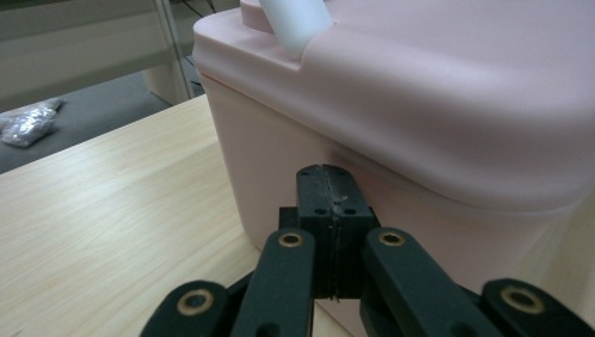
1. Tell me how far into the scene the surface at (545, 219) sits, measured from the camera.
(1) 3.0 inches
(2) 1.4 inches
(1) 3.0 inches
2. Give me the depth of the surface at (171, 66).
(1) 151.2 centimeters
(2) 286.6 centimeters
(1) 151.2 centimeters
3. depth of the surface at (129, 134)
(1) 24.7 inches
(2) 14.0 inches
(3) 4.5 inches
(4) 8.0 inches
(2) 14.0 inches
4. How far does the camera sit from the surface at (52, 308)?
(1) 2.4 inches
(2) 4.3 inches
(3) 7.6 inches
(3) 7.6 inches
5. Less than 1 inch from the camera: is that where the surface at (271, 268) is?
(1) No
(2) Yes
(1) No
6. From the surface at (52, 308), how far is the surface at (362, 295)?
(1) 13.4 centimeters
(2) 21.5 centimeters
(2) 21.5 centimeters
